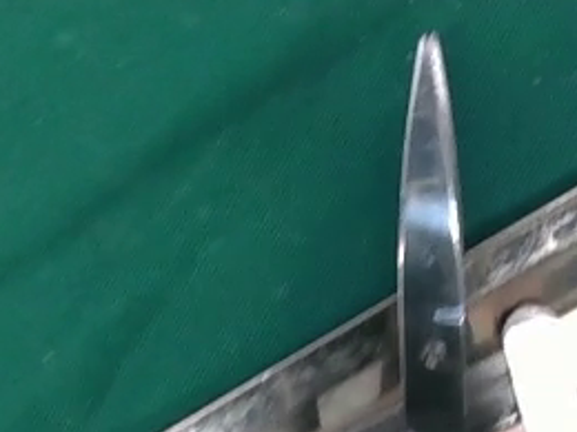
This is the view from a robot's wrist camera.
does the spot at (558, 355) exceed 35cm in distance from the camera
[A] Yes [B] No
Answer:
[B]
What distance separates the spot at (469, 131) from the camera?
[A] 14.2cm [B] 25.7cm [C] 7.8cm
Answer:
[A]
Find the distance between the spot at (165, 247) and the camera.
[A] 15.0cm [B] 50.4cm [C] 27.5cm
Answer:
[A]
